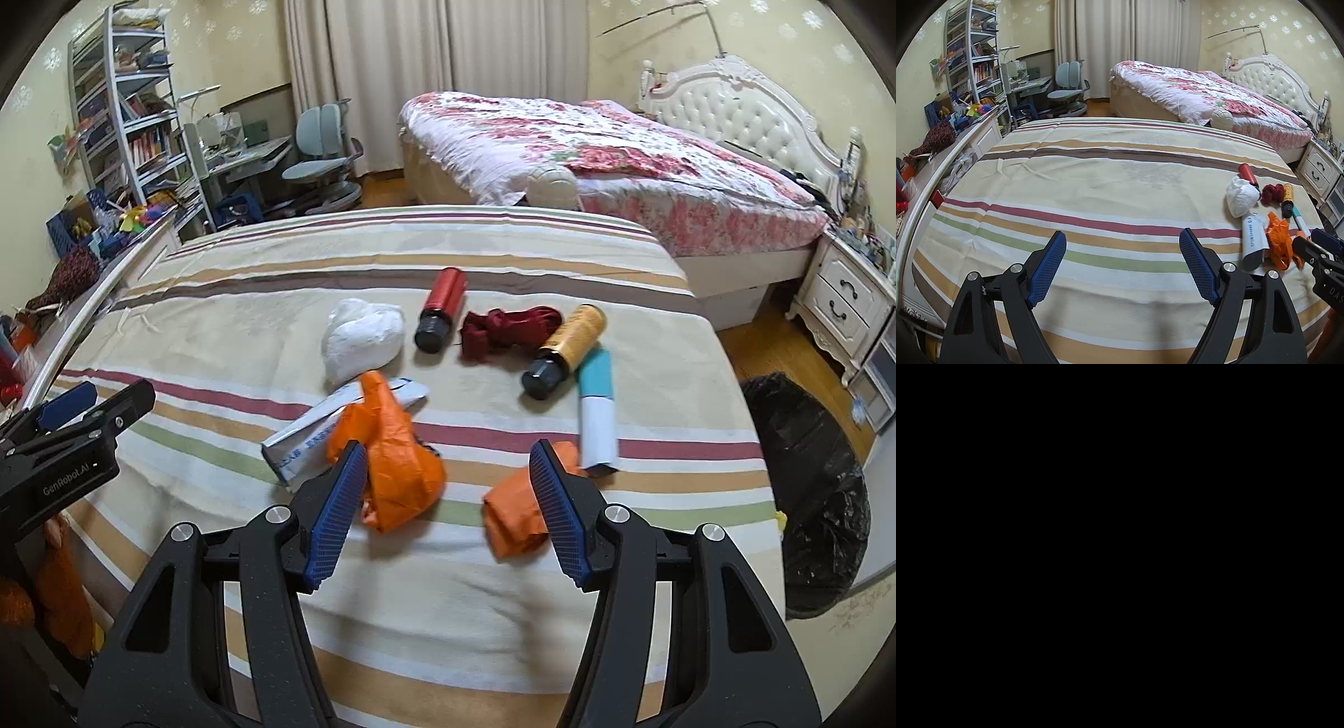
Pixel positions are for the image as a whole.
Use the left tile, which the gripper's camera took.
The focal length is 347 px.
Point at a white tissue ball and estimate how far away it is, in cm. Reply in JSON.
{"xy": [363, 338], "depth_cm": 18.3}
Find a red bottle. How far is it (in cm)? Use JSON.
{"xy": [443, 308], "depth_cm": 21.8}
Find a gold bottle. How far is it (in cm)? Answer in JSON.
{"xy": [568, 349], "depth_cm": 18.5}
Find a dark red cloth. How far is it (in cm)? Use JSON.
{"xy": [504, 330], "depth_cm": 20.0}
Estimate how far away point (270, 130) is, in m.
2.007
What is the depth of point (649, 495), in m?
0.140
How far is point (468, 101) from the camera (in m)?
1.517
